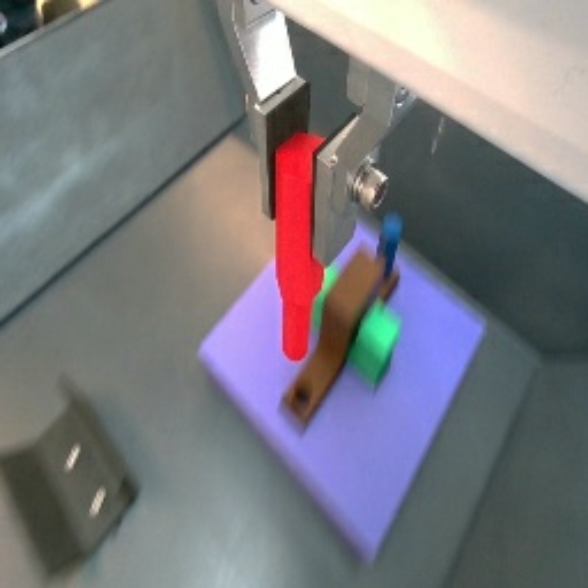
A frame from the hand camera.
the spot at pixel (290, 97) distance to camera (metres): 0.135
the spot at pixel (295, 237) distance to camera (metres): 0.153
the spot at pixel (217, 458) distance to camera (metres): 0.396
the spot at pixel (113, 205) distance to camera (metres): 0.529
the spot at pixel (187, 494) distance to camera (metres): 0.380
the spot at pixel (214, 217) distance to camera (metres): 0.544
